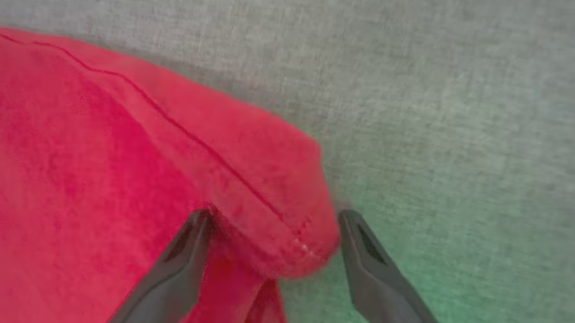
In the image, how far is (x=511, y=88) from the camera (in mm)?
99

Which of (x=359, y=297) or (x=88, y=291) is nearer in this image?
(x=359, y=297)

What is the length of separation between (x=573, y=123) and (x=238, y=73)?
0.337 feet

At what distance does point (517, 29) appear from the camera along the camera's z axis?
0.101 metres

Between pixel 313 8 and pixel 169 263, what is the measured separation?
0.090 meters

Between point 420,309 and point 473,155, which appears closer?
point 420,309

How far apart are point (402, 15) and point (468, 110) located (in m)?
0.036

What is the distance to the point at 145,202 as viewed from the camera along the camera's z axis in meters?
0.113

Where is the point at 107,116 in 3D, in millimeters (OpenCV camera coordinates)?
(-66, -16, 114)

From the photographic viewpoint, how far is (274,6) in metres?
0.109

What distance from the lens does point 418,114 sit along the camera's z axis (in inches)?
4.00

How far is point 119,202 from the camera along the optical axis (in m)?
0.115

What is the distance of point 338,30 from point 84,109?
95mm

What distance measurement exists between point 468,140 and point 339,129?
0.126 feet

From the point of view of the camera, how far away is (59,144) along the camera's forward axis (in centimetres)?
11.8

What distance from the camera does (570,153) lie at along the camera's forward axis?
0.316 feet

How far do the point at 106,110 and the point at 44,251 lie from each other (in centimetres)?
6.0

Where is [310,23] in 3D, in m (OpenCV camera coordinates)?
(0.008, -0.046, 0.107)

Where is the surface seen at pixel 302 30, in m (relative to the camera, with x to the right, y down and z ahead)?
(0.005, -0.043, 0.107)

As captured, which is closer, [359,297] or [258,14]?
[359,297]

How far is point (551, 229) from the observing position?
96 mm
